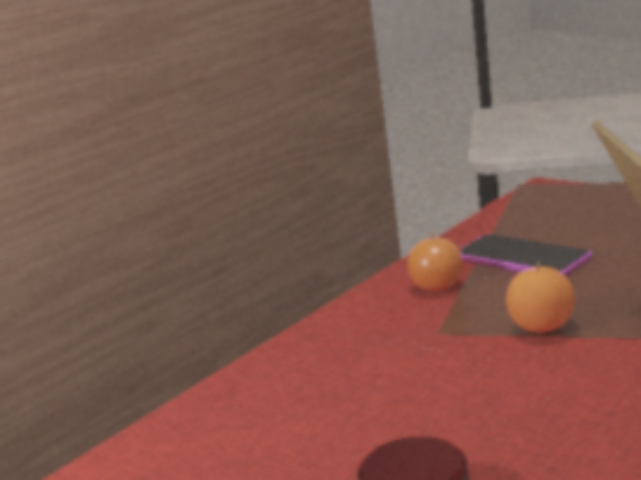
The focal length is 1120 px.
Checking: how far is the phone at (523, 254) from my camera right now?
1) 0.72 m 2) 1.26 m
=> 2
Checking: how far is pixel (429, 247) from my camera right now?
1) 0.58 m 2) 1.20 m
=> 2
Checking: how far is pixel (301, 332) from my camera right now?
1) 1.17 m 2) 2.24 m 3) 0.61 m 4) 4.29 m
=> 1
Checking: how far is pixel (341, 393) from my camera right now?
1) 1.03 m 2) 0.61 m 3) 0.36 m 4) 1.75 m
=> 1
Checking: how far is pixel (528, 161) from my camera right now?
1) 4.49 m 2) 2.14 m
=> 2
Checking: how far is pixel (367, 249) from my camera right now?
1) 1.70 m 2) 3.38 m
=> 1
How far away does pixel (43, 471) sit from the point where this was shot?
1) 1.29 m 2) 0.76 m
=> 1
